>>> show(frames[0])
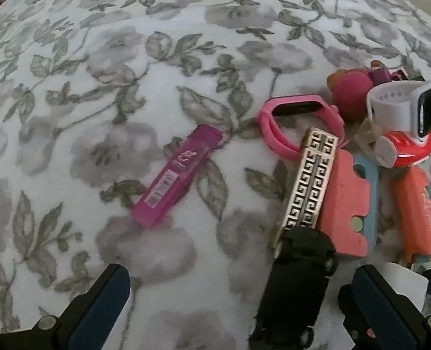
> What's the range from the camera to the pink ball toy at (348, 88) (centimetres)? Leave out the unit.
17.0
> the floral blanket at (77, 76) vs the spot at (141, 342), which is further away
floral blanket at (77, 76)
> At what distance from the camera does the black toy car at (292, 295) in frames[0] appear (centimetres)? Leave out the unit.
12.1
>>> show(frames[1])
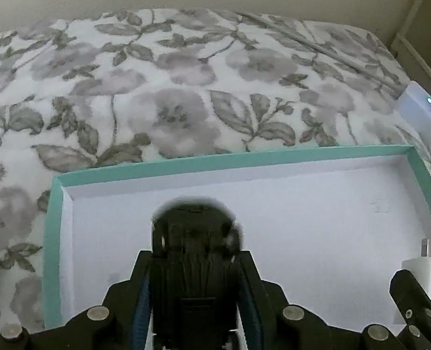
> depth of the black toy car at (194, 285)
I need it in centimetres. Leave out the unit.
9.3
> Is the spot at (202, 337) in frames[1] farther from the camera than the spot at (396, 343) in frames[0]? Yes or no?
Yes.
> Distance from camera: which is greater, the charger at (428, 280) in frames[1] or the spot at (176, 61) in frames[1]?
spot at (176, 61) in frames[1]
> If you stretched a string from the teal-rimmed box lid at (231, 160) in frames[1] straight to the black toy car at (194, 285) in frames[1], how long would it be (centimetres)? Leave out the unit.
10.4
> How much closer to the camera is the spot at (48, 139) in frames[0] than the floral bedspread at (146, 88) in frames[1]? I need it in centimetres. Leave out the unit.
5.2
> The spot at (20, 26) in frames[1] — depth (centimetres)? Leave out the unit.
31.5
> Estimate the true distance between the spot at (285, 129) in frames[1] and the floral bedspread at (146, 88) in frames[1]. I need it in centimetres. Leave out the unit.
12.5
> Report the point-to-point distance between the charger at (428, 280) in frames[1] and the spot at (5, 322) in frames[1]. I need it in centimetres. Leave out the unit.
26.2
